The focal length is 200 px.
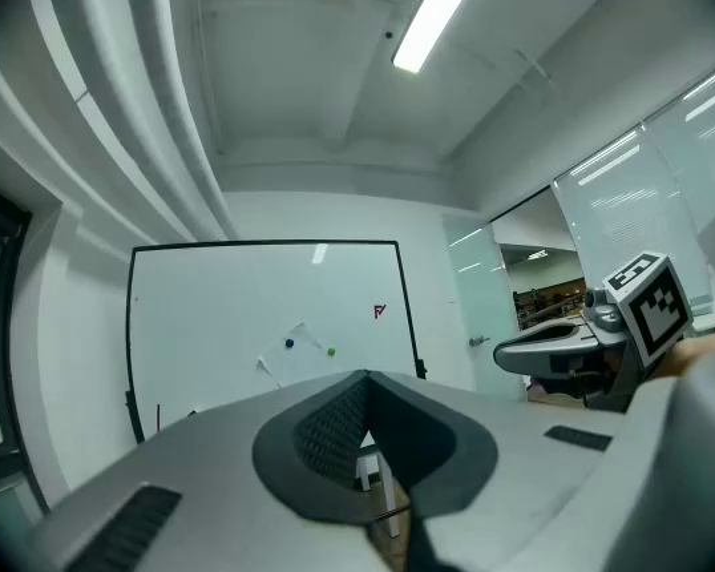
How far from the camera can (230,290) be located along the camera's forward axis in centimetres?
69.8

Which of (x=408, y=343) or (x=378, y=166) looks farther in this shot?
(x=378, y=166)

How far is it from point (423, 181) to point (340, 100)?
1425 millimetres

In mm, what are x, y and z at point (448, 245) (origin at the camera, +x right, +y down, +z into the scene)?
(1049, -464, 2147)

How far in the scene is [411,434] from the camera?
74 millimetres

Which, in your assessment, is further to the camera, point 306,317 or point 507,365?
point 306,317

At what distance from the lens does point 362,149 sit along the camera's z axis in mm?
2132

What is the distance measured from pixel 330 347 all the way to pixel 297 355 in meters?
0.131

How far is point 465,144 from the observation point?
2.224m

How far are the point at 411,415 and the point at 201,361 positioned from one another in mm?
831

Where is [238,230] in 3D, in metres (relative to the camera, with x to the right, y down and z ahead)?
(-0.814, -0.367, 1.234)

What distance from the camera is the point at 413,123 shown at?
1903 mm

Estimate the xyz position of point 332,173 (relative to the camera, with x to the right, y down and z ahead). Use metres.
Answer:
(-0.271, -1.190, 1.940)

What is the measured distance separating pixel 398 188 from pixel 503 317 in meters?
2.057

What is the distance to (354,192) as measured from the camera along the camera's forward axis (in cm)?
196.2

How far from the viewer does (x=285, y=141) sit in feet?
6.039

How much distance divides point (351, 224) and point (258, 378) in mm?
1508

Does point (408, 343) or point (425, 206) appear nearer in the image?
point (408, 343)

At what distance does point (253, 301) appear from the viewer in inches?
28.30

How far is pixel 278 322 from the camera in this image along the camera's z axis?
734 mm

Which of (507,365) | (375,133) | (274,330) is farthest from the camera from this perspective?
(375,133)

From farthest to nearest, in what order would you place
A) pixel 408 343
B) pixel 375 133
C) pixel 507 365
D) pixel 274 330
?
pixel 375 133 → pixel 408 343 → pixel 274 330 → pixel 507 365

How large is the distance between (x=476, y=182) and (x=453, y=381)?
8.370 feet
